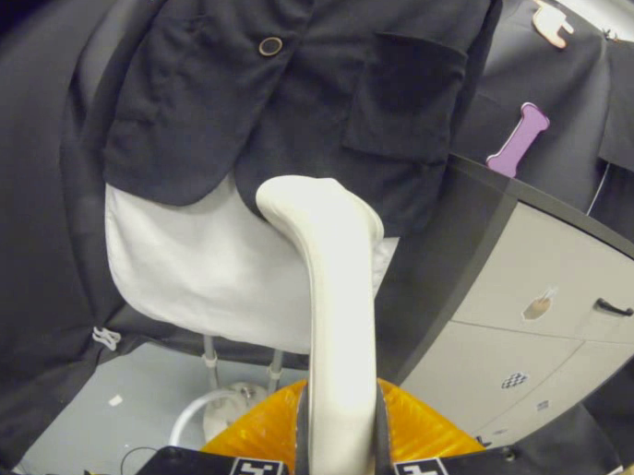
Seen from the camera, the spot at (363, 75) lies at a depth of 24 cm.
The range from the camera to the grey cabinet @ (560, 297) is 25 cm.
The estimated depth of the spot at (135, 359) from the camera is 107 cm.
